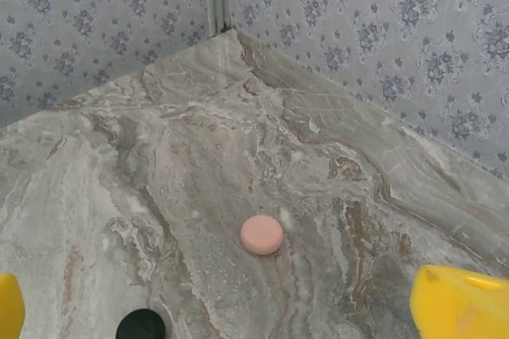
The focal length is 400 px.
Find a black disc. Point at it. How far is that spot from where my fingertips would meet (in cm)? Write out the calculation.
Where the fingertips would meet: at (217, 288), depth: about 9.3 cm
Black disc: at (140, 333), depth: about 38.6 cm
Forward = object depth - fingertip depth = 38.6 - 9.3 = 29.3 cm
Right of the fingertips: about -7.2 cm
Down from the fingertips: about 15.6 cm
Straight-line distance = sqrt(forward^2 + right^2 + down^2) = sqrt(29.3^2 + (-7.2)^2 + 15.6^2) = 34.0 cm
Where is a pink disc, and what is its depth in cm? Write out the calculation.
Pixel: (261, 233)
Opposite edges: (240, 234), (283, 234)
Span in the image = 283 - 240 = 43 px
Real span: about 5.0 cm
Depth = focal length * real span / span in the image = 400 * 5.0 / 43 = 46.5 cm
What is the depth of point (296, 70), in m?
0.732
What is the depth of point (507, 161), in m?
0.516
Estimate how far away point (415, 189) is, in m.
0.511
